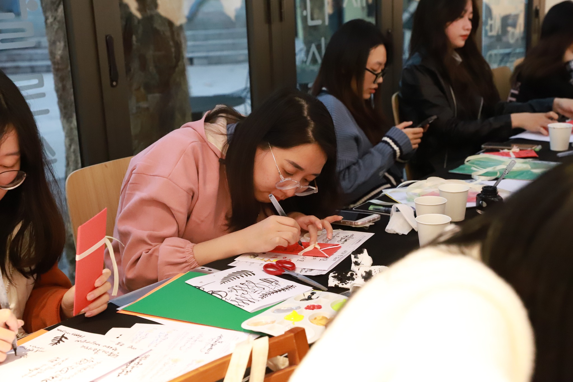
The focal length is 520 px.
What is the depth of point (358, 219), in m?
1.613
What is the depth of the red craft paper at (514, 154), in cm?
230.7
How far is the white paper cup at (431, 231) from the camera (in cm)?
133.3
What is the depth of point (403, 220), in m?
1.515
